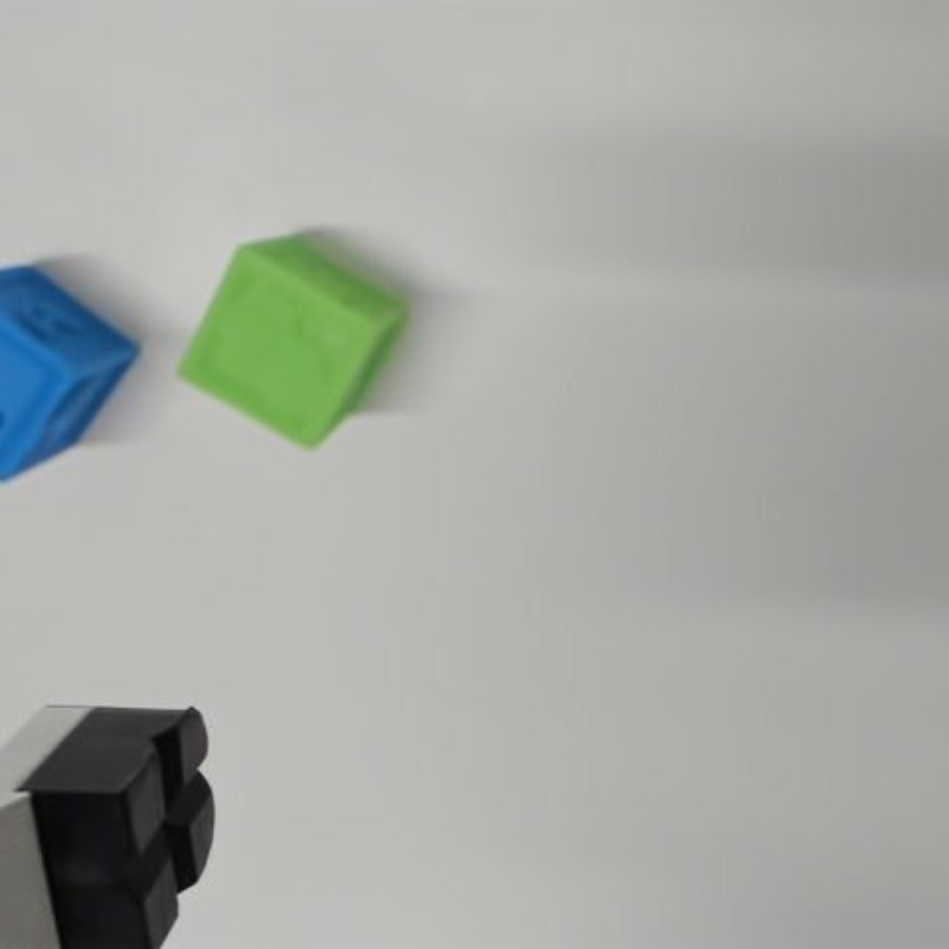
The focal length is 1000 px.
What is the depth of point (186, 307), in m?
0.407
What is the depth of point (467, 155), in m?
0.391
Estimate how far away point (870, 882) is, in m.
0.484
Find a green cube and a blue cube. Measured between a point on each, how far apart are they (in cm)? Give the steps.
Green cube: pixel (291, 345), depth: about 36.0 cm
Blue cube: pixel (50, 360), depth: about 36.3 cm
Difference in the image plane: about 8.8 cm
Depth difference = 36.3 - 36.0 = 0.3 cm
Straight-line distance = sqrt(difference in the image plane^2 + depth difference^2) = sqrt(8.8^2 + 0.3^2) = 8.8 cm
